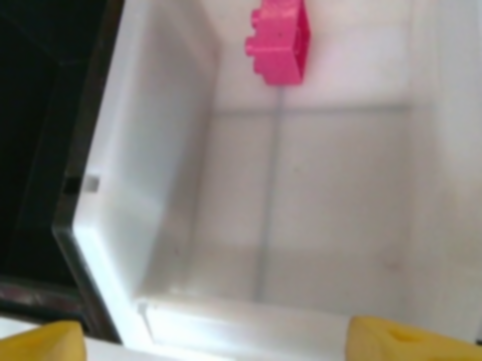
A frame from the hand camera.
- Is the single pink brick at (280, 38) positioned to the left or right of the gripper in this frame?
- Right.
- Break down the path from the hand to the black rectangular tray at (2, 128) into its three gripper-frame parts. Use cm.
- Left by 12.3 cm / up by 0.1 cm / forward by 16.0 cm.
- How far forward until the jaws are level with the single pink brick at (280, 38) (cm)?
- 12.6 cm.
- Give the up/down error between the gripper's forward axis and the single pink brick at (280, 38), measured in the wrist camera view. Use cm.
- Up by 5.4 cm.
